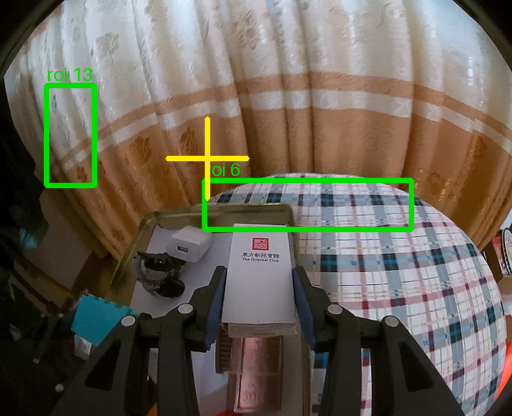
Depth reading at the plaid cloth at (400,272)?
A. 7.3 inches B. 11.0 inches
A
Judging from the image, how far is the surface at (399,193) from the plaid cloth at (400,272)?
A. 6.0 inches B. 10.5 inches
A
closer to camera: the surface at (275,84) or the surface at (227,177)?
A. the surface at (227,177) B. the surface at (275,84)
B
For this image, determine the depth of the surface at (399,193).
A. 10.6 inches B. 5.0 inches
A
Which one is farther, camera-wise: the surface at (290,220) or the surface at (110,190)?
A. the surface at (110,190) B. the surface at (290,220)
A
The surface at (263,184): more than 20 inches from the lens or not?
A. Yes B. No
B
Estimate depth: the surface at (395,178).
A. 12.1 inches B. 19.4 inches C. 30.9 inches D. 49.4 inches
A
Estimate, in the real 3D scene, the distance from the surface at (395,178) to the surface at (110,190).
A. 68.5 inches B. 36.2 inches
B
